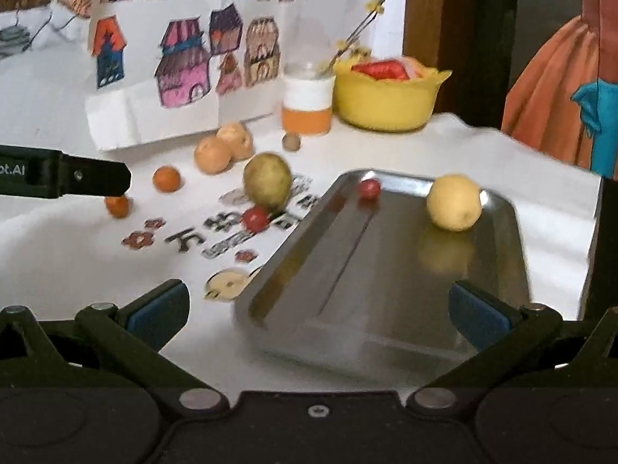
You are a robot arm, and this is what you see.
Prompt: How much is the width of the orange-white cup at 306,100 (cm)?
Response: It's about 7.7 cm across.

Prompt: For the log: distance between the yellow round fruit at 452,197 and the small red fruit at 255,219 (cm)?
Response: Roughly 18.8 cm.

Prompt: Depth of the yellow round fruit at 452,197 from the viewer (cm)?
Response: Estimated at 37.0 cm.

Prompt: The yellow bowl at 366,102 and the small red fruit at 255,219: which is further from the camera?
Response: Looks like the yellow bowl.

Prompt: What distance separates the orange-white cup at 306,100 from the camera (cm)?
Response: Roughly 59.9 cm from the viewpoint.

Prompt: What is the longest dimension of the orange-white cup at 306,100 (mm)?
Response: Around 113 mm, longest side.

